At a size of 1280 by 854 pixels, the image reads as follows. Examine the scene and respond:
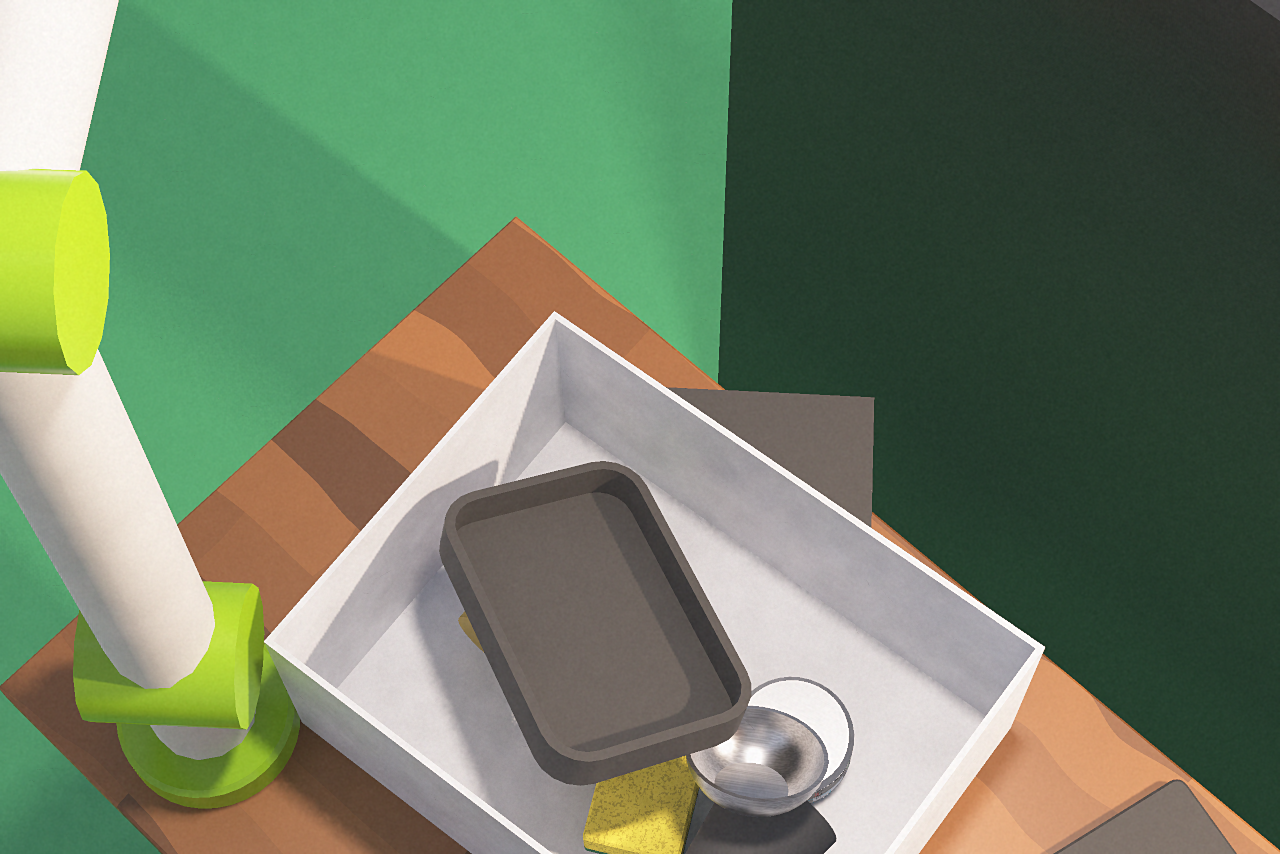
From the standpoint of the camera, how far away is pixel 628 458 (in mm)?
1723

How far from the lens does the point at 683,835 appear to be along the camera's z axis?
5.211 feet

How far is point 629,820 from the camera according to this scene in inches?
62.69

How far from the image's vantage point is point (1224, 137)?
5.066 feet

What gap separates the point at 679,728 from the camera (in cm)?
148.7

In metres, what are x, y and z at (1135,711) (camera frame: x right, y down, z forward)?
(0.497, 0.285, 2.352)

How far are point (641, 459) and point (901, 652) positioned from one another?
9.18 inches

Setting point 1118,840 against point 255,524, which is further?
point 255,524

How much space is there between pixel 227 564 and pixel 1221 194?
0.752 m

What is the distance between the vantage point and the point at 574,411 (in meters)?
1.721

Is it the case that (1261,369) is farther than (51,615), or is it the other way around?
(51,615)

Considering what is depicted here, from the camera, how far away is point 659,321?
279.7cm

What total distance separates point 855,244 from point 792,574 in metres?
0.468

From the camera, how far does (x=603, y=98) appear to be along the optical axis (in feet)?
9.611

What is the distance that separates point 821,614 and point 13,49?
0.783 meters

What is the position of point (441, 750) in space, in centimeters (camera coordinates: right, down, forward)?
(-13.9, 22.7, 164.6)

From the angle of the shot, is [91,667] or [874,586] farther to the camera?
[874,586]

